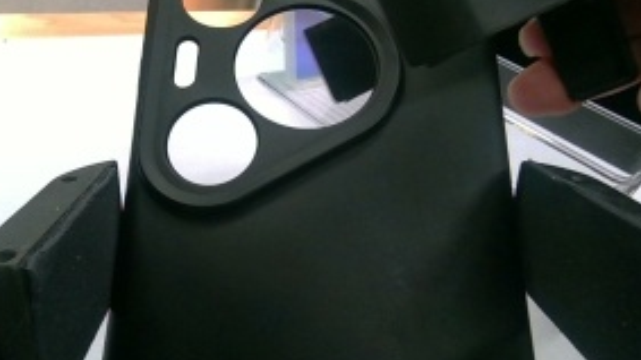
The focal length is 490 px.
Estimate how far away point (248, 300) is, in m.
0.086
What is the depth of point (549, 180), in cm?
8.2
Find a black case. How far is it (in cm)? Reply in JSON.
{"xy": [320, 320], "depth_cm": 8.5}
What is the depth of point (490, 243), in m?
0.089
